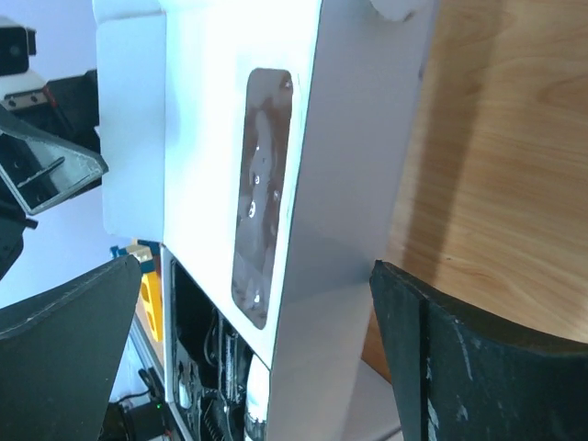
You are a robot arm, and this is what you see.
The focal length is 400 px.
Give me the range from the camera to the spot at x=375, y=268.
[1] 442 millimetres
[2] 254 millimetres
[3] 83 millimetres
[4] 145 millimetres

[4] 145 millimetres

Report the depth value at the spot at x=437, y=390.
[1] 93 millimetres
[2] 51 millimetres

[1] 93 millimetres

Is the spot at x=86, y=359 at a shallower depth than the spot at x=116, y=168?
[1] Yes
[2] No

[1] Yes

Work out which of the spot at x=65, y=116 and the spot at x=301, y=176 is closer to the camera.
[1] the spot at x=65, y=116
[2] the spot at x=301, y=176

[2] the spot at x=301, y=176

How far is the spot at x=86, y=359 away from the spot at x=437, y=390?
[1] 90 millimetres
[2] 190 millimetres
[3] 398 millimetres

[1] 90 millimetres

